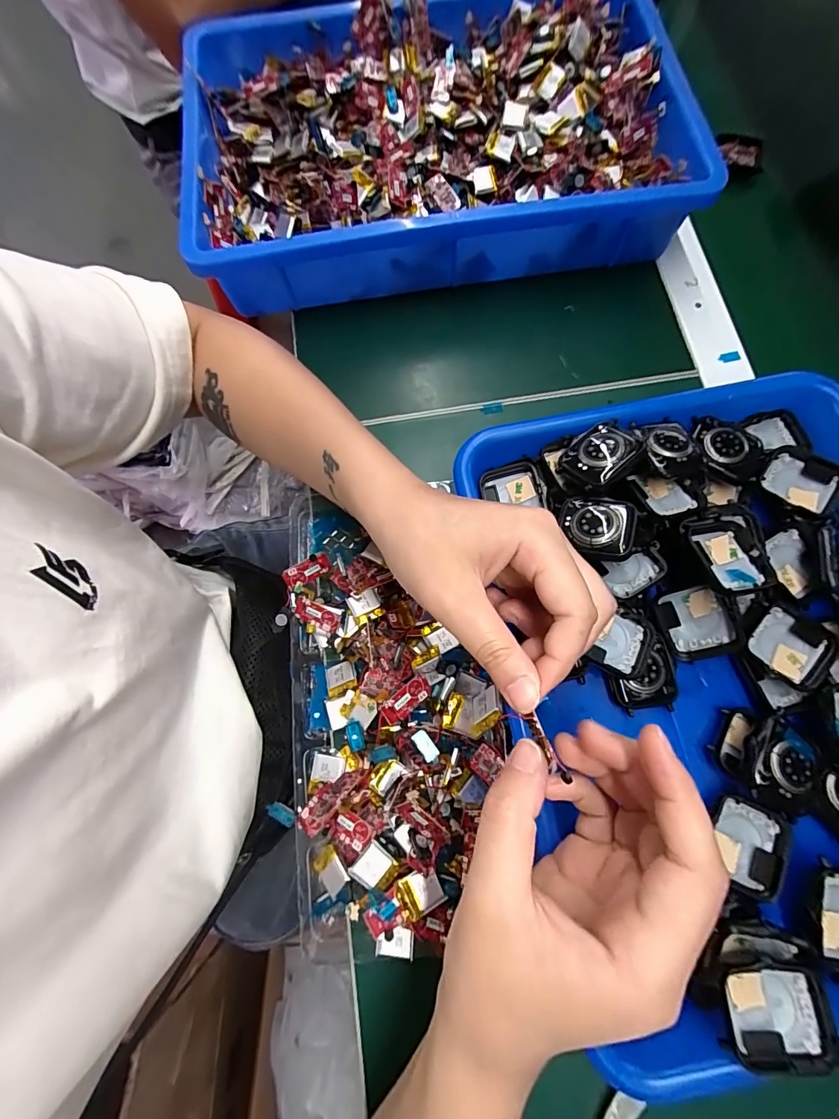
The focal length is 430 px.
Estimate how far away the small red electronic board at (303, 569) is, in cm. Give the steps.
Endpoints: (285, 583), (329, 559)
True size ≈ 3.1 cm
Size in pixels = √((329 - 285)² + (583 - 559)²) = 50 px
Distance = focal length × true size / size in pixels = 430 × 3.1 / 50 = 26.7 cm
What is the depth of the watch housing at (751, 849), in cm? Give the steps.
Endpoints: (749, 803), (749, 897)
True size ≈ 4.8 cm
Size in pixels = 897 - 803 = 94 px
Distance = focal length × true size / size in pixels = 430 × 4.8 / 94 = 22.0 cm
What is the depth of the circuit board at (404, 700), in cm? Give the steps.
Endpoints: (382, 723), (427, 681)
True size ≈ 3.3 cm
Size in pixels = √((427 - 382)² + (723 - 681)²) = 62 px
Distance = focal length × true size / size in pixels = 430 × 3.3 / 62 = 22.9 cm
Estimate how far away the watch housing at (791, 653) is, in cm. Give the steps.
Endpoints: (753, 628), (829, 668)
True size ≈ 4.7 cm
Size in pixels = √((829 - 753)² + (668 - 628)²) = 86 px
Distance = focal length × true size / size in pixels = 430 × 4.7 / 86 = 23.5 cm
